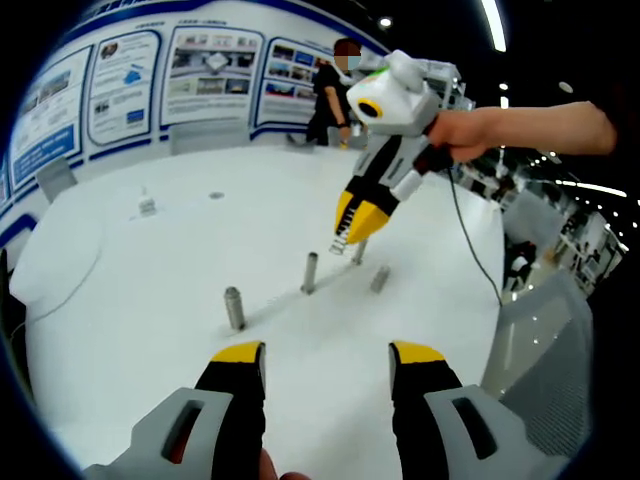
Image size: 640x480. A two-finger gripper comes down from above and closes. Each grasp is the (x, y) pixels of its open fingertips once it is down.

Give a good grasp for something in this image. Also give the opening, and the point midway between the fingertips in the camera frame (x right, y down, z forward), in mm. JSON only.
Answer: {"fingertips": [[222, 299], [250, 324]], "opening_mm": 44, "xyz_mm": [-86, 65, 188]}

